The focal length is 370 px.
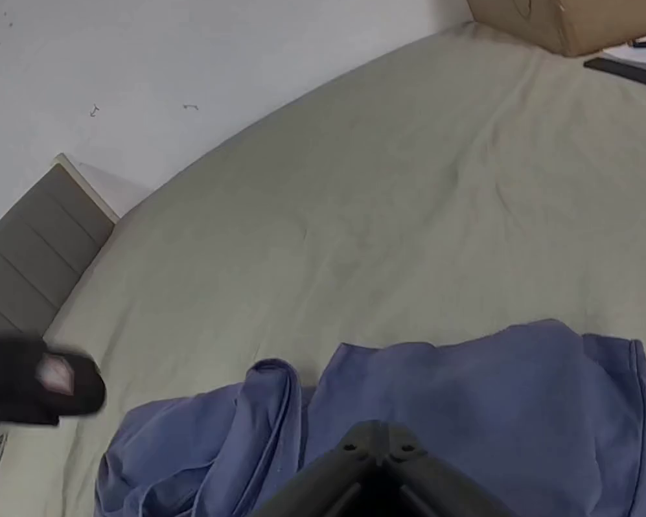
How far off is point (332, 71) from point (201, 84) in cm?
43.1

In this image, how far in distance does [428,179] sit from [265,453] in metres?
0.305

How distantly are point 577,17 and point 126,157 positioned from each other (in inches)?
56.87

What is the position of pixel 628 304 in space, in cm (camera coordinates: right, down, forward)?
(18.6, 2.7, 17.2)

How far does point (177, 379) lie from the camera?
36.7cm

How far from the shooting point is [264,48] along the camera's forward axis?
3.359ft

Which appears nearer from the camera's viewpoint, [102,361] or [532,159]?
[532,159]

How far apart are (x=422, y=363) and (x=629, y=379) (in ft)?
0.360

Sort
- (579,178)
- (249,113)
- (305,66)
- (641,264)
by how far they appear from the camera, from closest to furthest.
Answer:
1. (641,264)
2. (579,178)
3. (305,66)
4. (249,113)

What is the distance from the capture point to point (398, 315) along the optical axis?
0.891 ft

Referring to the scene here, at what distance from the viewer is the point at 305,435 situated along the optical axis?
0.209 m

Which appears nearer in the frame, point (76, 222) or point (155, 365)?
point (155, 365)

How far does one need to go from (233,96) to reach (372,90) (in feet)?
1.929

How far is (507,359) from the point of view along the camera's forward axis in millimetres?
164

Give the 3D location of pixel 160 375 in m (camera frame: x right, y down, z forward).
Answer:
(-0.192, 0.132, 0.392)

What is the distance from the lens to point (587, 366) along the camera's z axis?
13.9 cm

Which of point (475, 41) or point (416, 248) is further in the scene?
point (475, 41)

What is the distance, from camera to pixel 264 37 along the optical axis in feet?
3.283

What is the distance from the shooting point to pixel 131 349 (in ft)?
1.585

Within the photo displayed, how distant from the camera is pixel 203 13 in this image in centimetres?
95.3

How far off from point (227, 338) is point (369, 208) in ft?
0.665

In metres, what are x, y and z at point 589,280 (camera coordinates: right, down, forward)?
(0.174, 0.013, 0.199)

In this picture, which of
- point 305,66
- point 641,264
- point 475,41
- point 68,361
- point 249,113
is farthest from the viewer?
point 249,113
